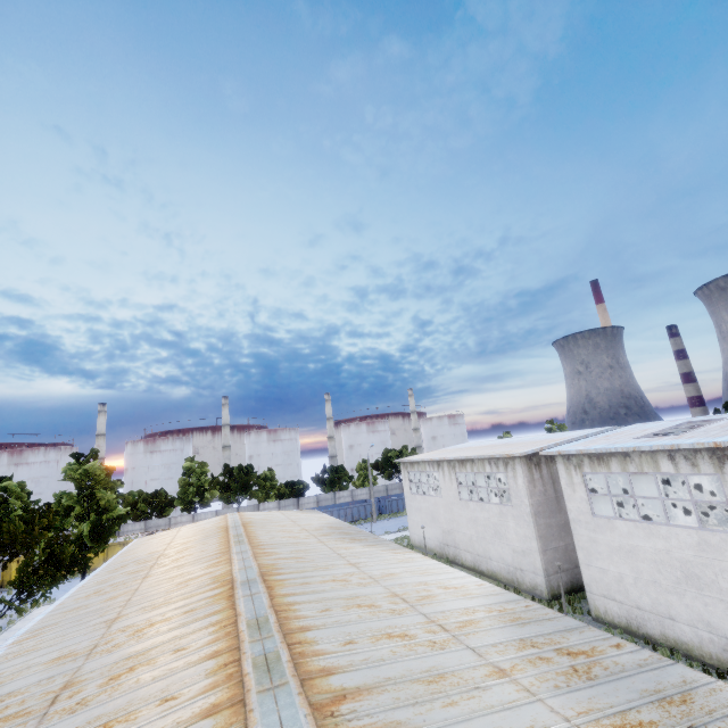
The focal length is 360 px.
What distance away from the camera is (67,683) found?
23.6 feet

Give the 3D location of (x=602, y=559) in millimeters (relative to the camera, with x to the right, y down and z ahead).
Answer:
(11293, 9245, 17250)

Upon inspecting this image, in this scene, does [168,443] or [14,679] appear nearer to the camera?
[14,679]

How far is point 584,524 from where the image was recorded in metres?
18.1

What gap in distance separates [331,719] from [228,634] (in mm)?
3884

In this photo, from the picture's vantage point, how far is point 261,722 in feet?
16.0

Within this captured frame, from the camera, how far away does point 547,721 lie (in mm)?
4793

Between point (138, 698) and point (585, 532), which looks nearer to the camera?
point (138, 698)

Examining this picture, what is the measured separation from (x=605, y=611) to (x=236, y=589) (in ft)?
56.7

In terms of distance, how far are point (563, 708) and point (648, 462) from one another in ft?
45.2

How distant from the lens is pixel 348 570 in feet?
39.5

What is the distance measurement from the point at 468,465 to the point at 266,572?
1830cm

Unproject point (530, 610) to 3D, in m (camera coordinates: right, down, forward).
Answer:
(3.95, 5.83, 8.62)

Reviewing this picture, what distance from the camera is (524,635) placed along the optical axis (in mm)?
7309

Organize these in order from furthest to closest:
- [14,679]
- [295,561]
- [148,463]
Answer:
[148,463], [295,561], [14,679]

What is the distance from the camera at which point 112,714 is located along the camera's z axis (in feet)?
19.0

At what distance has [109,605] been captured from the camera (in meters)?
11.6

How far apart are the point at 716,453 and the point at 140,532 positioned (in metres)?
55.3

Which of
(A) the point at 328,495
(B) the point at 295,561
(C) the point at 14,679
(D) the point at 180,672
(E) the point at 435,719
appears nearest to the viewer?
(E) the point at 435,719

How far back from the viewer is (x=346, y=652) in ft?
21.7

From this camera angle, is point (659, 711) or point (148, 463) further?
point (148, 463)

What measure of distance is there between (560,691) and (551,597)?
60.4 ft

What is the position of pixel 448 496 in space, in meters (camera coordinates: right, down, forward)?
(6.73, 10.52, 28.91)
